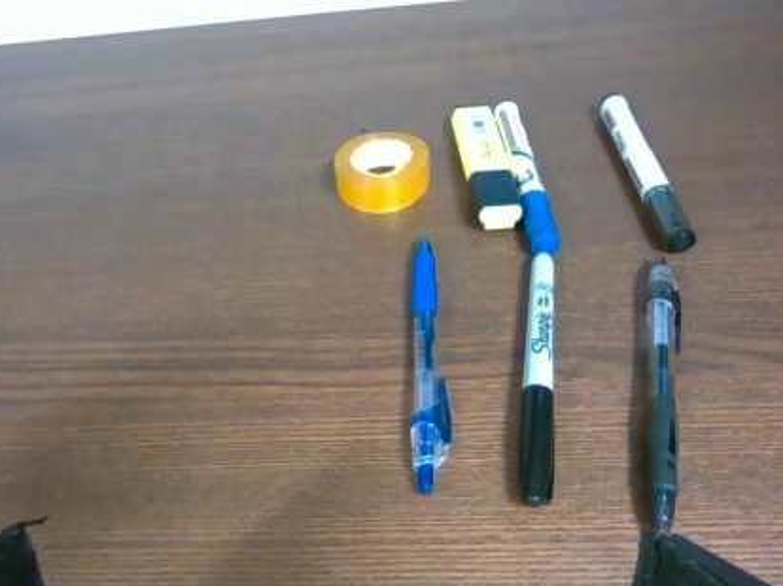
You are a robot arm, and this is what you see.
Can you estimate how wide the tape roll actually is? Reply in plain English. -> Just about 2.1 in.
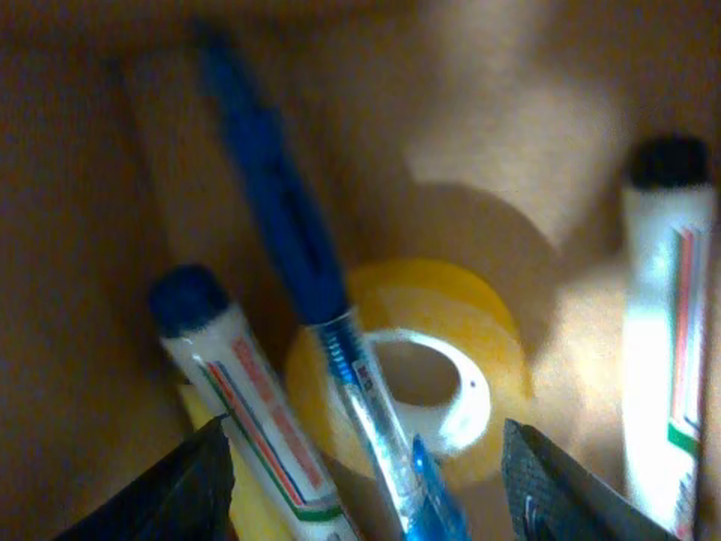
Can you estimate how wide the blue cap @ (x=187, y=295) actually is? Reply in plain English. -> Just about 0.5 in.
